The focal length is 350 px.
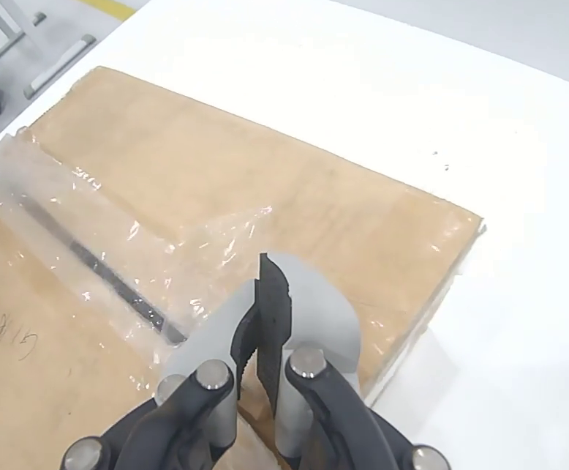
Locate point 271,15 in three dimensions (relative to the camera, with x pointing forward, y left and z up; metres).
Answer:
(0.556, 0.022, 0.330)

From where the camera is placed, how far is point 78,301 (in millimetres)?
178

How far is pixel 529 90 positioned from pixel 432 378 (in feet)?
1.036

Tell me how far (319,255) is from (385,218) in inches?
1.35

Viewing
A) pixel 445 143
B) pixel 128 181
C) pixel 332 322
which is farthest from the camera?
pixel 445 143

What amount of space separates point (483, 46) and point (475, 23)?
0.125 m

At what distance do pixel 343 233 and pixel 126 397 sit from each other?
12.5 cm

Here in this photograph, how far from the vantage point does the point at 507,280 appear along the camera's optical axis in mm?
293

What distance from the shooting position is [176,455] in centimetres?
6.5

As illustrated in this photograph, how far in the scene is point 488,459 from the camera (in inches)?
9.19

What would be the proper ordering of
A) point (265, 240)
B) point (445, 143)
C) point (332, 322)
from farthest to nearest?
point (445, 143) → point (265, 240) → point (332, 322)

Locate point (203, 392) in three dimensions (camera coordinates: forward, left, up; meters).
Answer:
(0.078, 0.020, -0.037)

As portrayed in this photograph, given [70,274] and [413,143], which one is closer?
[70,274]

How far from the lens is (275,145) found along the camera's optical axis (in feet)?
0.659

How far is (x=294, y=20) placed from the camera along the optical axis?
53.7cm

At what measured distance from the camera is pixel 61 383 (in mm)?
158

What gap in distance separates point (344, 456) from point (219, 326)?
0.163 ft

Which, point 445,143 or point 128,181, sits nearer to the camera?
point 128,181

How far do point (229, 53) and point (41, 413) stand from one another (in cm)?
52.1

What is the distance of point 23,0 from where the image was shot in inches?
94.52

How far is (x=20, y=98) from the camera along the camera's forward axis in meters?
1.774

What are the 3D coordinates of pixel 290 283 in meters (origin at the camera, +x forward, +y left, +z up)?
(0.101, -0.001, -0.014)

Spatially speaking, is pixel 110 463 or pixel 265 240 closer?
pixel 110 463
